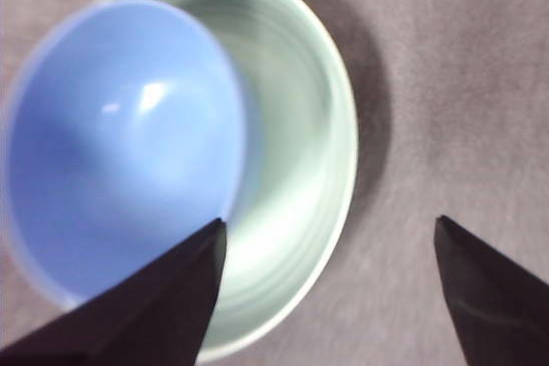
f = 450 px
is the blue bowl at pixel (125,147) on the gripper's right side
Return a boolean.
false
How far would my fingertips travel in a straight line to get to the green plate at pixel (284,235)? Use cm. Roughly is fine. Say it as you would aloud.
eleven centimetres
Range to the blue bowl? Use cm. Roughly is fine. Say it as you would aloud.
twenty-seven centimetres
